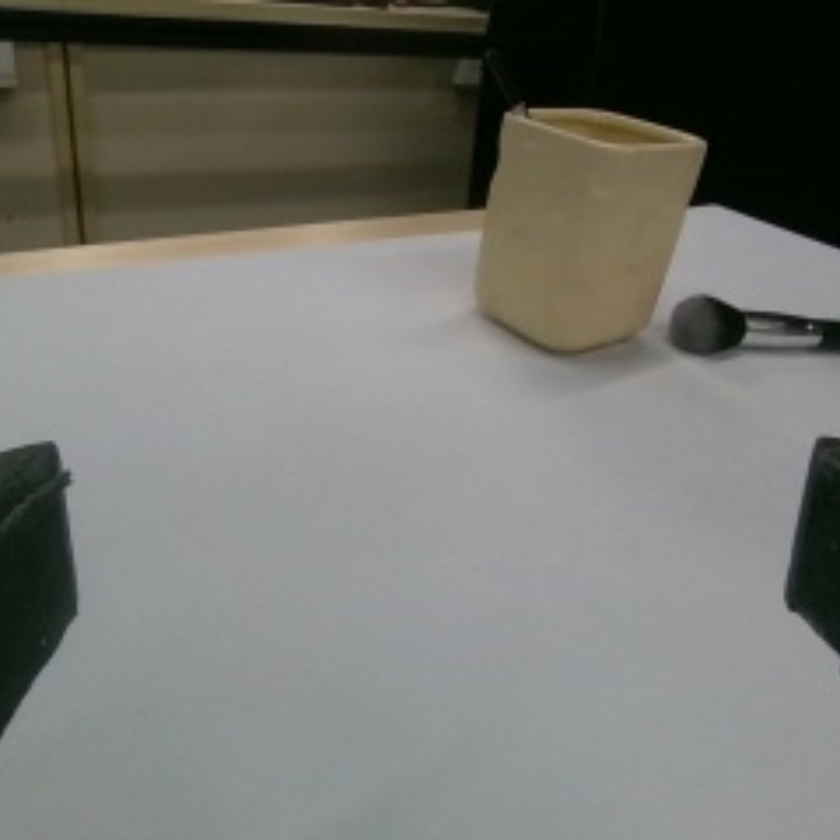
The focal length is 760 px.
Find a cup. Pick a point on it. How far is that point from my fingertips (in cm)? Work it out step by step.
Where the fingertips would meet: pixel (419, 471), depth ~ 11.4 cm
Cup: pixel (582, 222), depth ~ 35.7 cm
Ahead = object depth - fingertip depth = 35.7 - 11.4 = 24.3 cm
Right of the fingertips ~ 9.8 cm
Down from the fingertips ~ -10.1 cm
Straight-line distance = sqrt(ahead**2 + right**2 + down**2) = sqrt(24.3**2 + 9.8**2 + (-10.1)**2) = 28.1 cm
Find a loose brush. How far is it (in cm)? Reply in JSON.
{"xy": [796, 327], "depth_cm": 42.6}
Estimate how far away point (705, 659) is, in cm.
22.9
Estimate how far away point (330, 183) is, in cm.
174.8
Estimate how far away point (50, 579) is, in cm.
8.5
